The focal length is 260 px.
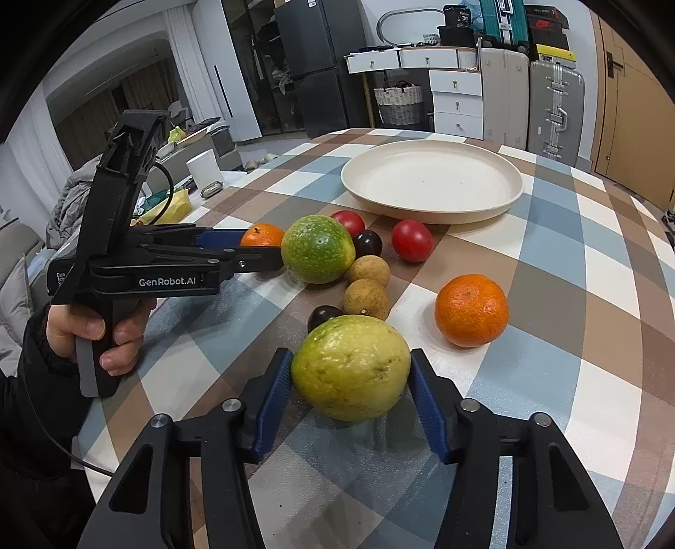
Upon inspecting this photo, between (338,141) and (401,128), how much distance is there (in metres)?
1.513

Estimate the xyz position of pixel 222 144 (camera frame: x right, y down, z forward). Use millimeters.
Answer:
(-899, -1055, 1458)

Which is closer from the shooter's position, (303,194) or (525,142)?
(303,194)

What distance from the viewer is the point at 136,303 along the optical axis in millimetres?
143

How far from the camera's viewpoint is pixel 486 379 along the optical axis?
0.397 ft

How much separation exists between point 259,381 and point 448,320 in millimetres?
92

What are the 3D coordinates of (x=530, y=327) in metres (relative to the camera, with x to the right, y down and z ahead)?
(0.113, 0.022, 0.133)

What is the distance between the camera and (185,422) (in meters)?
0.069

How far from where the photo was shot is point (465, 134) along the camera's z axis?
1.362 m

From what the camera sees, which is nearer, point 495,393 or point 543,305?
point 495,393

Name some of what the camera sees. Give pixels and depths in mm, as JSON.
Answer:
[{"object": "empty cream plate", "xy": [430, 216], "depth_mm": 186}, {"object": "yellow-green fruit", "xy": [350, 374], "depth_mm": 94}]

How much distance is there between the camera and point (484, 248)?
0.185 metres

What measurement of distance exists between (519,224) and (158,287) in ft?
0.936

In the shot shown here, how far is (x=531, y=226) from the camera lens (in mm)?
193

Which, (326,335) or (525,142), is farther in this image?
(525,142)

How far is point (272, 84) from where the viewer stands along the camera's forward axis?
1904 mm

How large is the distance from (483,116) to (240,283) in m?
1.731

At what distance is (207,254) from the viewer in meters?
0.143
